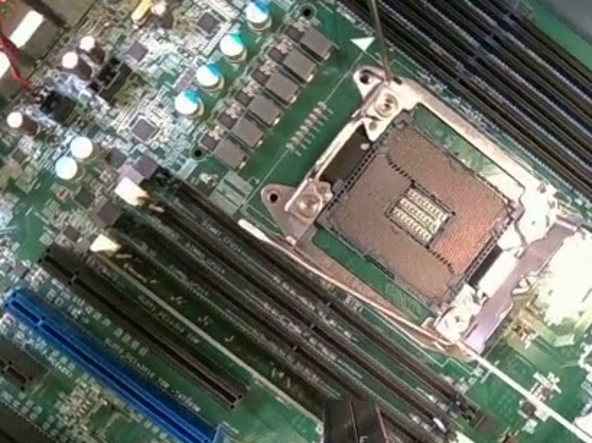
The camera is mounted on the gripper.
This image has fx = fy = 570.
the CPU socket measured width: 6 centimetres.
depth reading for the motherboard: 21 centimetres.
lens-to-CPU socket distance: 21 centimetres.
